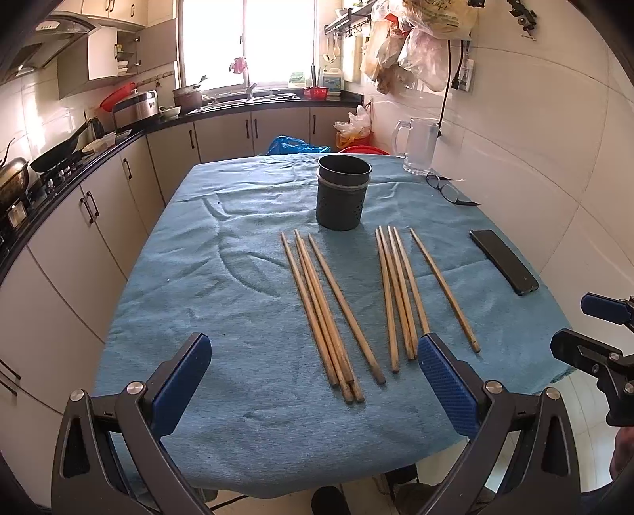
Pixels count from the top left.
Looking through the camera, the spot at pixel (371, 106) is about 1191 millimetres away.
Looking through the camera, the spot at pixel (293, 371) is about 214 millimetres away.
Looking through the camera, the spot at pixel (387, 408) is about 184 millimetres away.
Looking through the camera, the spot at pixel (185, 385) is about 79 millimetres away.
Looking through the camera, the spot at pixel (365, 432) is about 167 millimetres away.
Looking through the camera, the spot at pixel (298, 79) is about 1544 millimetres away.
